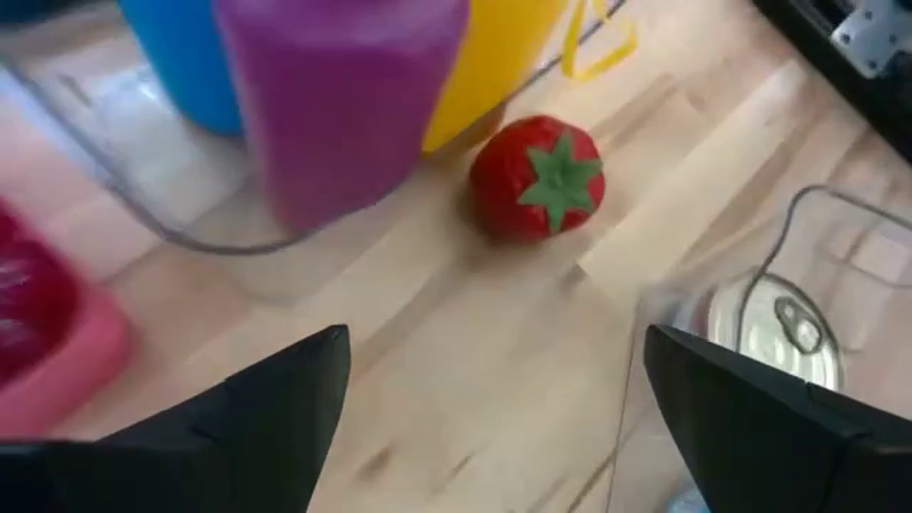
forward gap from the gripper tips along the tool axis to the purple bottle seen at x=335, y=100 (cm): 3.9
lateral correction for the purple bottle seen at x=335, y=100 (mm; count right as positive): -45
